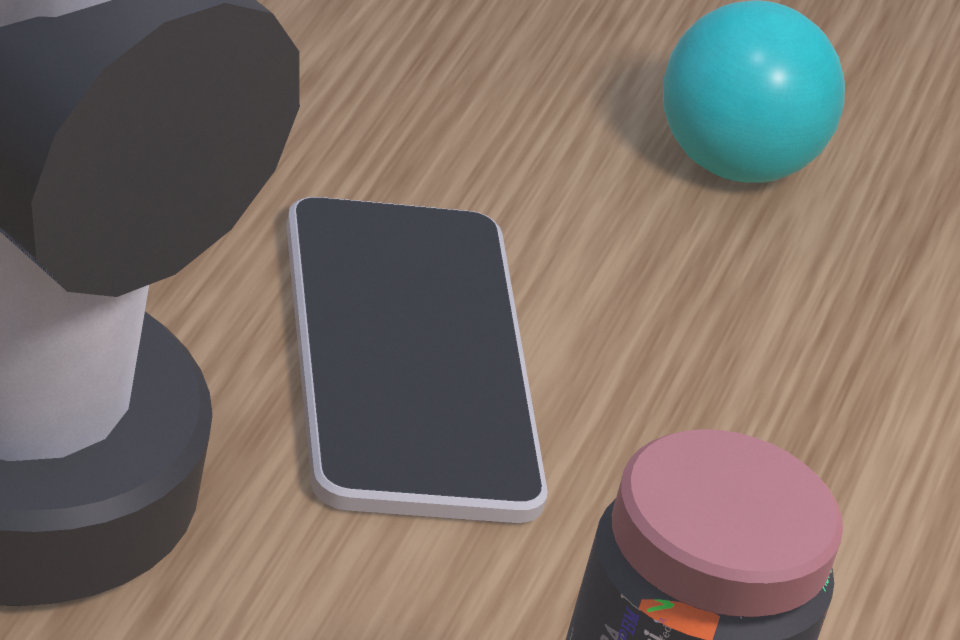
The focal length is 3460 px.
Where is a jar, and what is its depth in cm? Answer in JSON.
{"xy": [711, 545], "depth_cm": 83.1}
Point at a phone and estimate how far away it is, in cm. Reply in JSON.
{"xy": [412, 363], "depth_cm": 103.7}
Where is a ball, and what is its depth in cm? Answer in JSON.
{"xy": [753, 91], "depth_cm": 111.9}
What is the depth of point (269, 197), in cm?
110.3
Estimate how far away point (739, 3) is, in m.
1.141
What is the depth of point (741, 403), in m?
1.066
